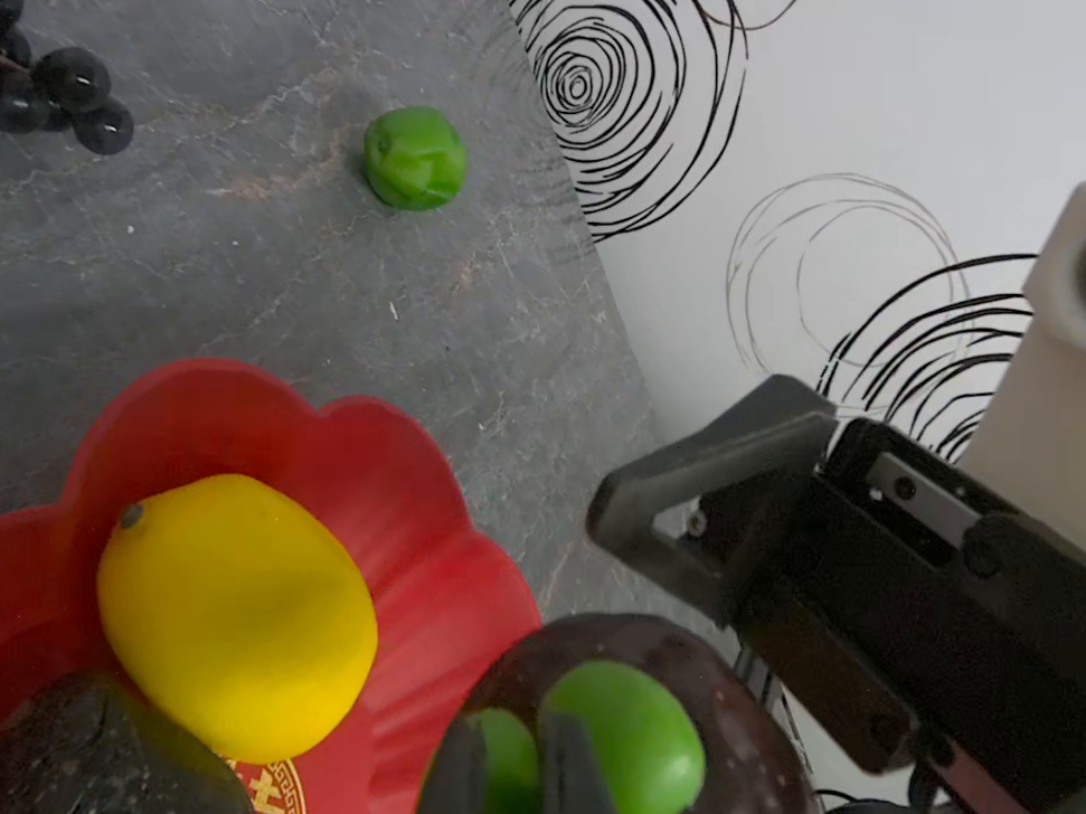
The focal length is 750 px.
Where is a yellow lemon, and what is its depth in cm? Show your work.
Position in the image: (235, 602)
Edge pixels: (121, 522), (352, 703)
Apparent size = √((352 - 121)² + (703 - 522)²) = 293 px
Physical size ≈ 7.9 cm
Depth = focal length × physical size / apparent size = 750 × 7.9 / 293 = 20.2 cm
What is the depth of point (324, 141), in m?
0.392
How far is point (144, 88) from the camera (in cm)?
30.0
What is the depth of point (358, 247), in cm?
38.5
